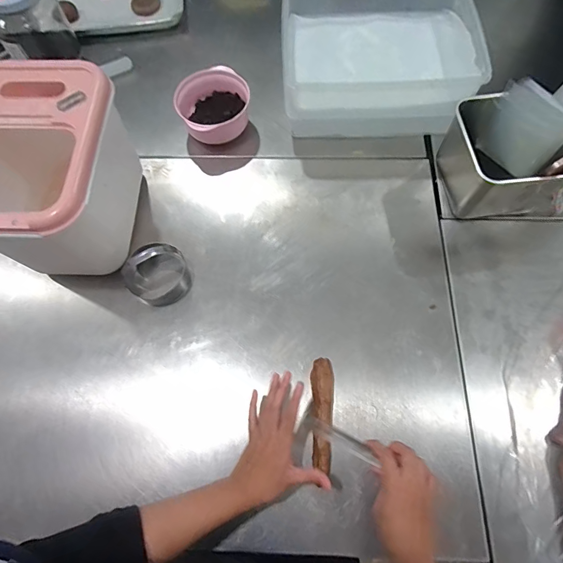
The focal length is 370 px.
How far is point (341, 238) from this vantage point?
67.9 centimetres

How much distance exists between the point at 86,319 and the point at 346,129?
23.86 inches

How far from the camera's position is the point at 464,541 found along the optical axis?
0.50m

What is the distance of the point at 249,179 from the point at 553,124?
50.0cm

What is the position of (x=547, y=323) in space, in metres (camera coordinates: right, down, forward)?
(0.435, 0.069, 0.610)

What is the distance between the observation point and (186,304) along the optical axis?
0.64 metres

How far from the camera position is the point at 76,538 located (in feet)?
1.17

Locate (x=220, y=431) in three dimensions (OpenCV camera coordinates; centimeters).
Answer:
(-9.4, 23.1, 56.3)

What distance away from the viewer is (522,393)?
572 millimetres

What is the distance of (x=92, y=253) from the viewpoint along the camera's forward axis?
1.943 ft

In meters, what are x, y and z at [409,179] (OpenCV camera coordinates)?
(0.246, -0.195, 0.719)

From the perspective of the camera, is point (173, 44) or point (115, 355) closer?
point (115, 355)

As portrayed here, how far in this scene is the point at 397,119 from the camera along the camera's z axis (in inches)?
28.83

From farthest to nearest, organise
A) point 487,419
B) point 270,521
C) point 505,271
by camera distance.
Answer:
point 505,271 → point 487,419 → point 270,521

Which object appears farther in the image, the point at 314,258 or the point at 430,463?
the point at 314,258

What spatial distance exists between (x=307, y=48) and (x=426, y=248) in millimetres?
452

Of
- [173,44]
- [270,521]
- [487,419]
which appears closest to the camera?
[270,521]

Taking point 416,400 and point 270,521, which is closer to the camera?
point 270,521

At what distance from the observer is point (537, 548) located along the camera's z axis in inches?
19.02

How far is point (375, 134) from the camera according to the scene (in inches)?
29.83

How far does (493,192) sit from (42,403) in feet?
2.61

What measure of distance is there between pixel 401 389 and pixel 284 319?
0.22 metres

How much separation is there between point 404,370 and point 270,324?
8.96 inches
